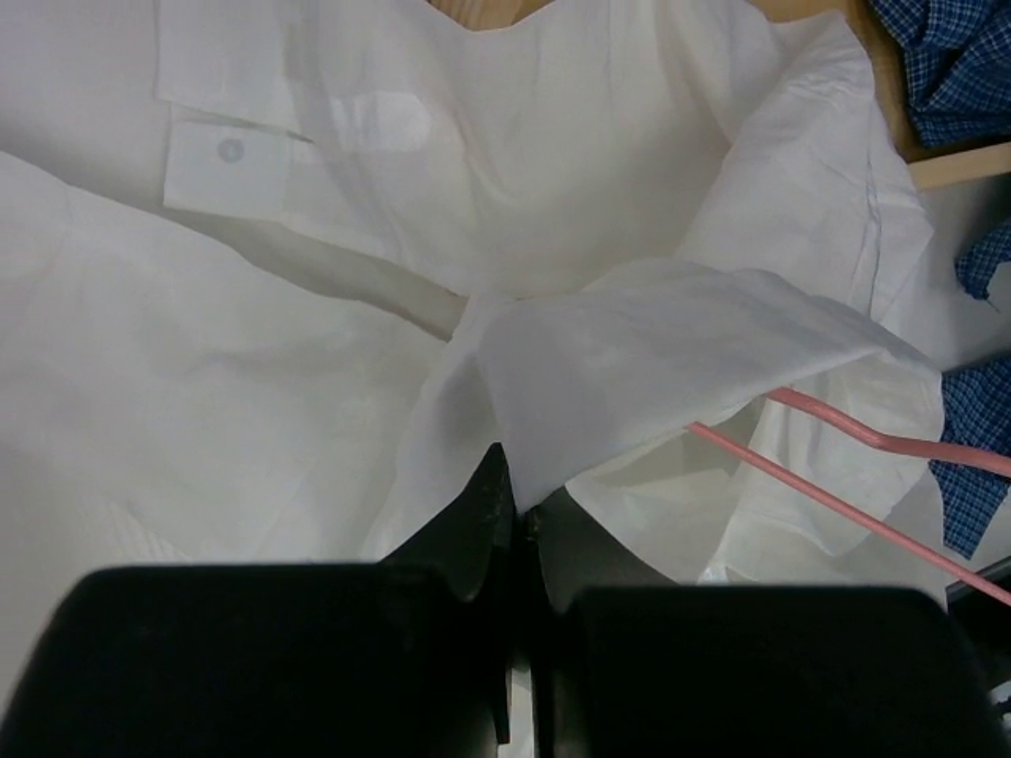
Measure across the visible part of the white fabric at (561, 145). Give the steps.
Real size ≈ 37.3 cm
Opposite edges: (174, 126), (900, 162)
Size in the image = √((900 - 174)² + (162 - 126)²) = 727 px
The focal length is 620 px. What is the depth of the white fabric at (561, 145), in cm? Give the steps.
Distance from the camera = focal length · real size / size in the image = 620 · 37.3 / 727 = 31.8 cm
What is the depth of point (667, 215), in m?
0.327
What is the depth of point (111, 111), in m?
0.296
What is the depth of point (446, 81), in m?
0.265
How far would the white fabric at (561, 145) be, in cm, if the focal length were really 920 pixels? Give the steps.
Distance from the camera = focal length · real size / size in the image = 920 · 37.3 / 727 = 47.2 cm
